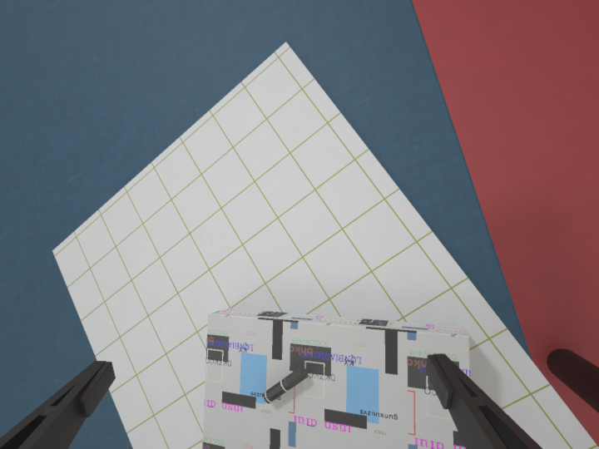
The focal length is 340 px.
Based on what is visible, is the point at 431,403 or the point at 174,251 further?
the point at 174,251

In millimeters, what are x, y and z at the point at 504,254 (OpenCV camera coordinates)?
(665, 99, 1100)

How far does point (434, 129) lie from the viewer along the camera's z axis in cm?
32.1

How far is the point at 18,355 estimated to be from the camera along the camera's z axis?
475mm

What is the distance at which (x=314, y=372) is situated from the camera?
29.4cm

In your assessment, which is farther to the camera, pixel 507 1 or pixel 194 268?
pixel 507 1

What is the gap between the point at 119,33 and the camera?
0.467 metres

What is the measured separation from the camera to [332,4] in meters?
0.367

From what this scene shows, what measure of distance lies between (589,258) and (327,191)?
43.14 inches

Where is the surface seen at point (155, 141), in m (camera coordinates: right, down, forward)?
(-0.183, -0.105, 0.430)

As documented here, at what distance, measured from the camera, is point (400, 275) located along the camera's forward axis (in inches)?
12.47

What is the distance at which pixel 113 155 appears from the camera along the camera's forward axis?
451 mm

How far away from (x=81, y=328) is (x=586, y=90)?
1.455 metres

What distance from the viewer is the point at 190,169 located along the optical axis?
405mm

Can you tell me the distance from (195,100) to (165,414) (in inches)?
14.60

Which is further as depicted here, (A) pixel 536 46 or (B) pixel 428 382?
(A) pixel 536 46

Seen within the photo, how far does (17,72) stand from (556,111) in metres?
1.390
